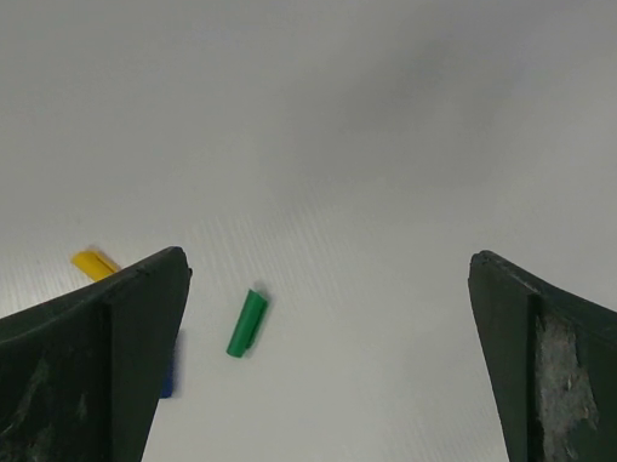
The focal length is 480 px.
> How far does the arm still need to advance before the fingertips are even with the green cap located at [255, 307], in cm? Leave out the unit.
5.7
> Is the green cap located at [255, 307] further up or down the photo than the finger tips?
down
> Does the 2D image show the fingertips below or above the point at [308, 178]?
below
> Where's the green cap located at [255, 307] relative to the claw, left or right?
left
